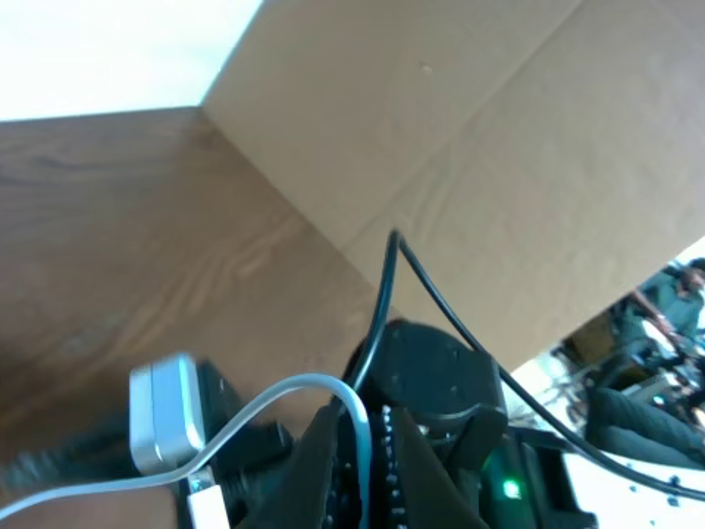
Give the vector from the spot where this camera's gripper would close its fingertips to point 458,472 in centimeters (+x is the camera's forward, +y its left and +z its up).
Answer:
(13.8, -5.1, -6.8)

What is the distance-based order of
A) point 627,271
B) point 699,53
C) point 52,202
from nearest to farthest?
point 52,202, point 699,53, point 627,271

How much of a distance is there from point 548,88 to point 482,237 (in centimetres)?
26.9

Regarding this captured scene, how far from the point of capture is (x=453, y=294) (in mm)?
918

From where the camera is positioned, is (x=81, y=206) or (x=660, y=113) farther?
(x=660, y=113)

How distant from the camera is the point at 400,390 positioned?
8.13 inches

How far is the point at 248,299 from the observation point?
28.17 inches

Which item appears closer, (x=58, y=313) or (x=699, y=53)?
(x=58, y=313)

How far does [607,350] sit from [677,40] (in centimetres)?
273.0

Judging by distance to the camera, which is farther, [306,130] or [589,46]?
[306,130]

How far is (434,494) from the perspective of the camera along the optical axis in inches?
2.41

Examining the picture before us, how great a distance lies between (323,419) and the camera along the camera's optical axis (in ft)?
0.280

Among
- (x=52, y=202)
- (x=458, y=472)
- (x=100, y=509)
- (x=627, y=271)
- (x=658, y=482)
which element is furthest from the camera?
(x=627, y=271)

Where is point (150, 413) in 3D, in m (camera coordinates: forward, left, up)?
(0.178, 0.075, -0.055)

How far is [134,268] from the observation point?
2.019 feet

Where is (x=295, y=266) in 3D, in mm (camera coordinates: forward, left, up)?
(842, 98, -4)

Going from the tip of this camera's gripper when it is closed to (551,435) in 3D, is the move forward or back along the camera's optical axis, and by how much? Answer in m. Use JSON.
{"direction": "forward", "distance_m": 0.191}

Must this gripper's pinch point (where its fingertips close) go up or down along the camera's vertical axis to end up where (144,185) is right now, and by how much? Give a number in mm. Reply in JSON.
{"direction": "up", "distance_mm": 152}

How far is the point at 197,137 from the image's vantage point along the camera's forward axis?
2.970 feet

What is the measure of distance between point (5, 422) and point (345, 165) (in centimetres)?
65.7

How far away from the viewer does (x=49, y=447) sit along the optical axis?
1.401 ft

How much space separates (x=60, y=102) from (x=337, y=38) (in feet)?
1.480

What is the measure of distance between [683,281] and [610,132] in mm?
3394

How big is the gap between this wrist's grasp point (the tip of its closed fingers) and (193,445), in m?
0.099

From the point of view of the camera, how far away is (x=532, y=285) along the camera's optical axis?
0.864 meters

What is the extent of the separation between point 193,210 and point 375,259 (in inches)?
14.12

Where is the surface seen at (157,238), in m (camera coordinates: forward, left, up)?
(0.674, 0.272, 0.036)
